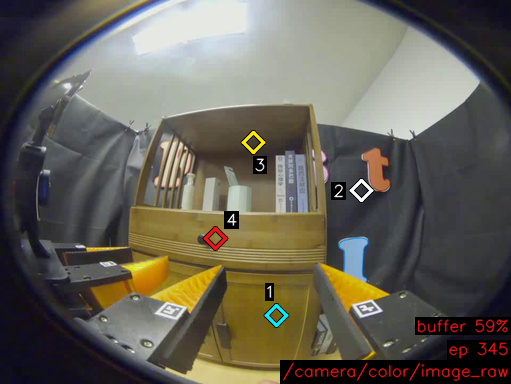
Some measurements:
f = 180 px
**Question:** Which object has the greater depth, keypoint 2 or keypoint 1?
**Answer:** keypoint 2

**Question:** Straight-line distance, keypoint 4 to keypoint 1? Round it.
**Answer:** 25 centimetres

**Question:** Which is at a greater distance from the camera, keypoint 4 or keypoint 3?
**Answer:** keypoint 3

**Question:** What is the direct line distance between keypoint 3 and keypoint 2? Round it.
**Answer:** 62 centimetres

